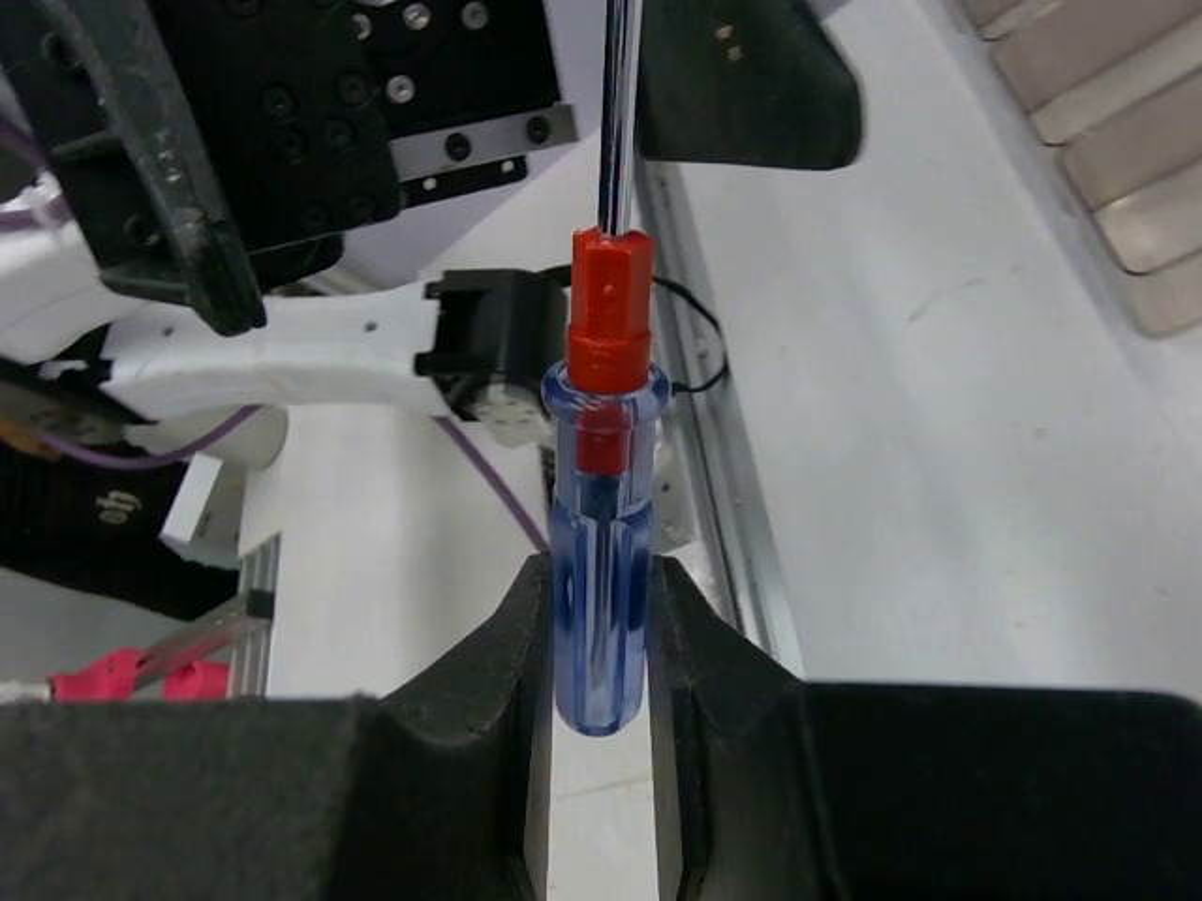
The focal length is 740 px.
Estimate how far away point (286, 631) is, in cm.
73.4
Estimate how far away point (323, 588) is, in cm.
71.5
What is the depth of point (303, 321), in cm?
41.1
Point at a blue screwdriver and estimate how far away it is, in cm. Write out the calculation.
Position in the image: (607, 395)
Edges: (553, 367), (658, 367)
Span in pixels = 658 - 553 = 105 px
Real span ~ 1.7 cm
Distance = focal length * real span / span in pixels = 740 * 1.7 / 105 = 12.0 cm
